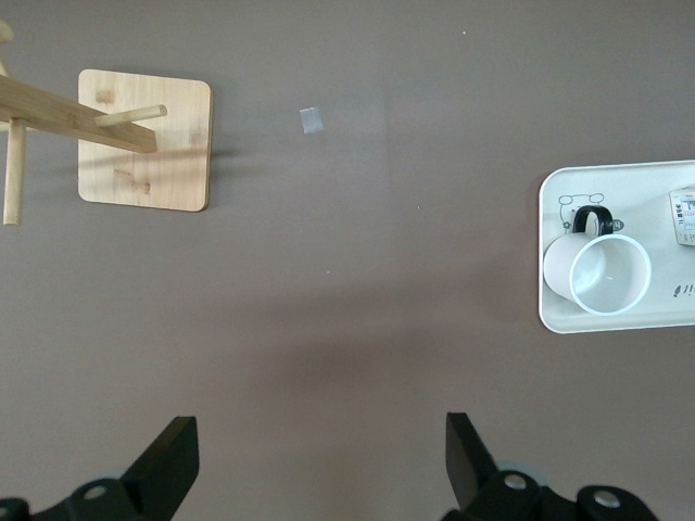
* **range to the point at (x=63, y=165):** 52.8 centimeters
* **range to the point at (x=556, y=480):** 60.2 centimeters
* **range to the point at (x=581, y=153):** 53.5 centimeters
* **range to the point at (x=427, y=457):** 59.4 centimeters
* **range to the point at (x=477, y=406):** 58.4 centimeters
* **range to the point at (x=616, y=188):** 54.2 centimeters
